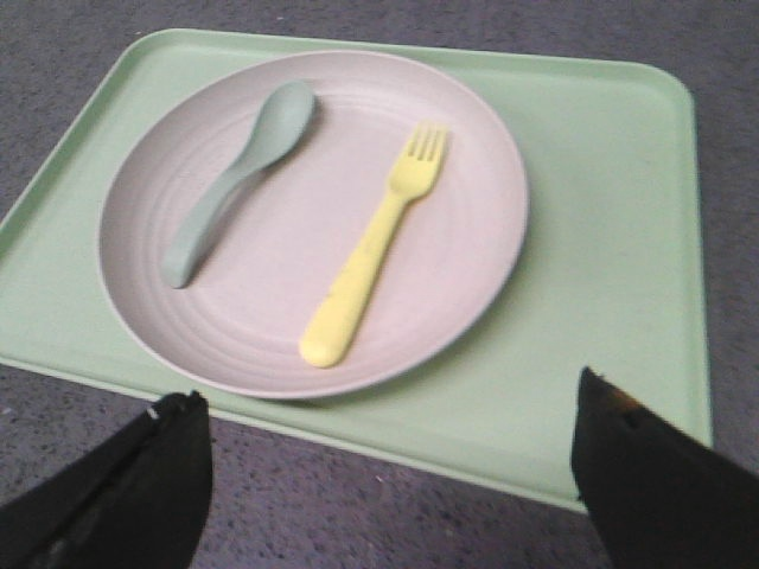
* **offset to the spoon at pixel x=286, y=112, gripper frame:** Left by 6.0 cm, up by 3.6 cm, forward by 27.5 cm
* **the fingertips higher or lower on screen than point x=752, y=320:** Lower
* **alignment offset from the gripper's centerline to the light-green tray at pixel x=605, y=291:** Right by 11.0 cm, down by 4.1 cm
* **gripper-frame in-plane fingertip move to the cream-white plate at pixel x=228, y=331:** Left by 8.0 cm, down by 6.4 cm
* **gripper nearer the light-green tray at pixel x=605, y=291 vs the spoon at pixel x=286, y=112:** The light-green tray
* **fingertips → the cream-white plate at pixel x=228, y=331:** 20.1 cm
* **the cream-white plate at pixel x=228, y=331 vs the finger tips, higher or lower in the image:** Higher
